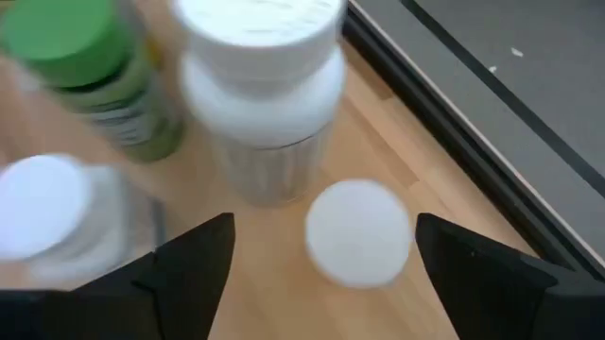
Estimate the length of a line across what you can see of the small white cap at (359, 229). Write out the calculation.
Physical size ~ 4.6 cm
Endpoints: (359, 179), (359, 287)
Apparent size = 287 - 179 = 108 px
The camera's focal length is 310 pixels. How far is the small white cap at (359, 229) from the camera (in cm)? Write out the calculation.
Distance from the camera = focal length * physical size / apparent size = 310 * 4.6 / 108 = 13.2 cm
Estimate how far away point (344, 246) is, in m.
0.125
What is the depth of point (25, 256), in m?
0.108
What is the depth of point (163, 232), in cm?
19.3
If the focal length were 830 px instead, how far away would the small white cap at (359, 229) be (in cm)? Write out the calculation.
Distance from the camera = focal length * physical size / apparent size = 830 * 4.6 / 108 = 35.4 cm
